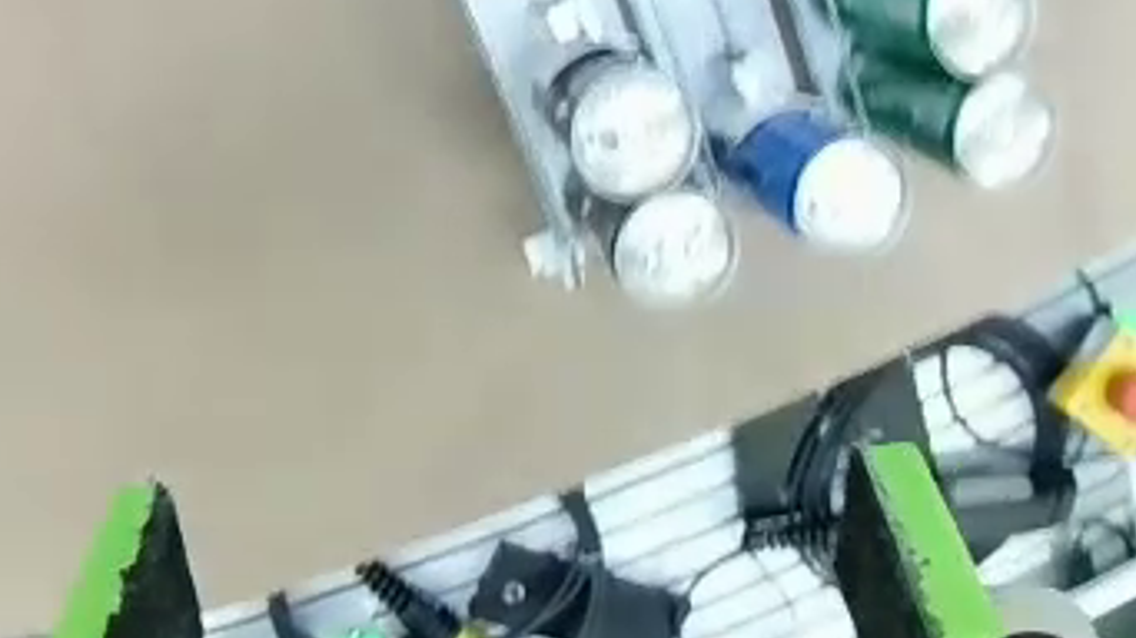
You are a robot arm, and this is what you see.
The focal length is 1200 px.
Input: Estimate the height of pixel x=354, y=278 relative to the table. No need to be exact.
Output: 0 in.
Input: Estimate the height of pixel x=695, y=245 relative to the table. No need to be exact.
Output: 5 in.
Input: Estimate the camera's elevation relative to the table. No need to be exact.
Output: 23 in.
